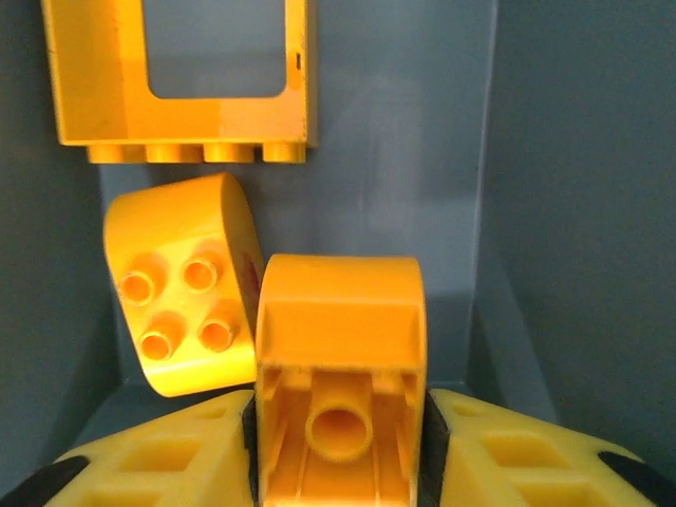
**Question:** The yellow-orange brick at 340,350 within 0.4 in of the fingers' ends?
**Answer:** No.

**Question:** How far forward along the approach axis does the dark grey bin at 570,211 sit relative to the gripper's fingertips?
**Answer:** 0.8 in from the fingertips.

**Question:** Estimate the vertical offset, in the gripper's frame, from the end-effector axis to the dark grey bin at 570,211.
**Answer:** 1.6 in up.

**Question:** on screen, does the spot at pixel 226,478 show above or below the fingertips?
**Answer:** In the photo, the spot at pixel 226,478 is below the fingertips.

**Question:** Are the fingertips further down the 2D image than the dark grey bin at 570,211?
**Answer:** Yes.

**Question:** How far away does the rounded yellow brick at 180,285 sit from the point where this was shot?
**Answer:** Roughly 4.2 in.

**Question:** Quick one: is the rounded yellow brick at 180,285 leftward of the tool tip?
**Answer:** Yes.

